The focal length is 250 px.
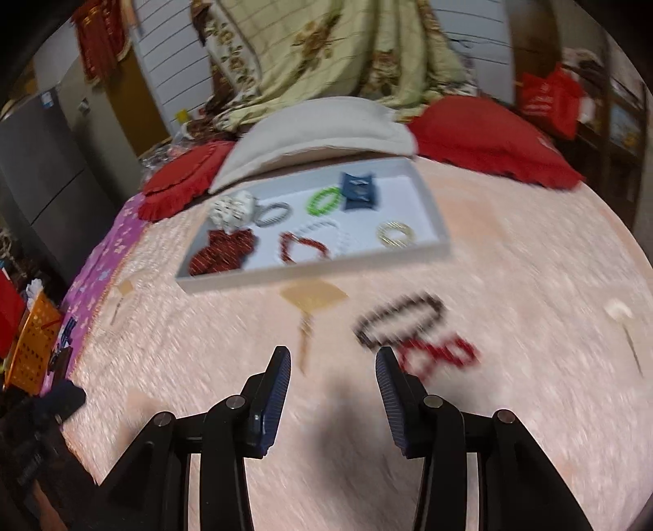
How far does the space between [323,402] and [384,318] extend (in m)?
0.094

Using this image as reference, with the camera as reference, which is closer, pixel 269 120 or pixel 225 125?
pixel 269 120

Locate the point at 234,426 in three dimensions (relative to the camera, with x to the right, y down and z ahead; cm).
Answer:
(-2.9, 4.2, 6.6)

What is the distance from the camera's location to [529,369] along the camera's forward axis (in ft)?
0.519

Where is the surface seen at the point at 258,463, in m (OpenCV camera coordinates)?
(-0.058, 0.142, 0.166)

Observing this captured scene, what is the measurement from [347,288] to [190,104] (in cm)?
134.8

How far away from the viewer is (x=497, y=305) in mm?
204

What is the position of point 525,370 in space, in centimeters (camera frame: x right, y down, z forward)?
(16.9, 6.9, 15.9)

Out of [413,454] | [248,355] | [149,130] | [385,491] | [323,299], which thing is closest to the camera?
[413,454]

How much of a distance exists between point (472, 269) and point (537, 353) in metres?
0.113

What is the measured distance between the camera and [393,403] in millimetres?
84

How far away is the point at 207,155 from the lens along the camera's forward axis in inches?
19.50

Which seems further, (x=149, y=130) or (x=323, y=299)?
(x=149, y=130)

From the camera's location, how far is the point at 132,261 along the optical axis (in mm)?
435

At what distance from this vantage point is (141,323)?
0.987ft

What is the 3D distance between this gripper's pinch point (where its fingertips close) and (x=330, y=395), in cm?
8.2

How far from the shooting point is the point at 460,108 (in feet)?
1.237

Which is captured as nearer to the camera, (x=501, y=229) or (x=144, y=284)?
(x=501, y=229)

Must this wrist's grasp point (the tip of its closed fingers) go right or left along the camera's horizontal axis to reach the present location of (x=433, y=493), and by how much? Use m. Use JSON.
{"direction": "right", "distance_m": 0.024}

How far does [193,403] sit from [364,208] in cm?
31.9

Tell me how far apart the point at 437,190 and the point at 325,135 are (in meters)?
0.223

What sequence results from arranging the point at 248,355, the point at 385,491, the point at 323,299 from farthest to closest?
1. the point at 323,299
2. the point at 248,355
3. the point at 385,491

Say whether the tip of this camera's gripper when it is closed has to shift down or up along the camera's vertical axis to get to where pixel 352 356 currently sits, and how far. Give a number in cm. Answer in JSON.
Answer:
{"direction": "down", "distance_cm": 2.1}

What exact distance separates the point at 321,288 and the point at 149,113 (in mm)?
1504

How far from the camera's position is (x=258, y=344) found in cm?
24.0

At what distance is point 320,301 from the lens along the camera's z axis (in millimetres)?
256

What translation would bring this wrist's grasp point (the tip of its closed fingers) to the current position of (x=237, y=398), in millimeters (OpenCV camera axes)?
(-32, 0, -53)
